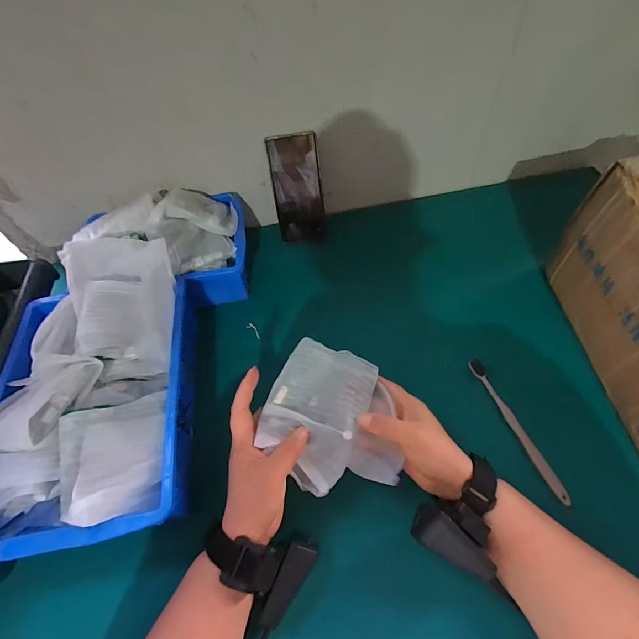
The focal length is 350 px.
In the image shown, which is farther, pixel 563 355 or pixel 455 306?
pixel 455 306

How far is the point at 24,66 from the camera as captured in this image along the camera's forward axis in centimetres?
45.1

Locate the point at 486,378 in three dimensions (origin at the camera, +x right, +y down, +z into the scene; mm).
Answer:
(206, 73, 437)

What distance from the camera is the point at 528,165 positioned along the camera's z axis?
2.064ft

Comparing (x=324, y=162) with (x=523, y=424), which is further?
(x=324, y=162)

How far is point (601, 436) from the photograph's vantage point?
392 millimetres

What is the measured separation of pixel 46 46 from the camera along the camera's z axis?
46.0cm

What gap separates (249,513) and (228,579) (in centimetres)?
4.8

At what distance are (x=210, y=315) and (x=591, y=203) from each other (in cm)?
52.0

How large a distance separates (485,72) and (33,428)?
0.684 meters

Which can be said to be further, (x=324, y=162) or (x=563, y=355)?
(x=324, y=162)

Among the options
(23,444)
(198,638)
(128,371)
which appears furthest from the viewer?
(128,371)

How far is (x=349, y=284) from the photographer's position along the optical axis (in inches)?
21.81

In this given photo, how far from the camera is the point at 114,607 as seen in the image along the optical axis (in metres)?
0.342

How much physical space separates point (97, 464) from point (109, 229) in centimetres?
31.3

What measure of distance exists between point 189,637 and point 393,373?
321mm

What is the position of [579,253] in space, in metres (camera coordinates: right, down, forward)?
(0.323, -0.081, 0.439)

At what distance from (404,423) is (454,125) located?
470 millimetres

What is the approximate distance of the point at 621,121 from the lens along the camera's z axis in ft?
1.988

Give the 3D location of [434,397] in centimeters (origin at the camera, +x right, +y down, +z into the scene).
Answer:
(14.2, 9.6, 43.7)

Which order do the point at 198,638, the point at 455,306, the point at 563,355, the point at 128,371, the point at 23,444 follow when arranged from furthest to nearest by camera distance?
the point at 455,306 → the point at 563,355 → the point at 128,371 → the point at 23,444 → the point at 198,638

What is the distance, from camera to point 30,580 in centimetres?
36.1

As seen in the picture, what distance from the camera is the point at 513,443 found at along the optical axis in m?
0.395
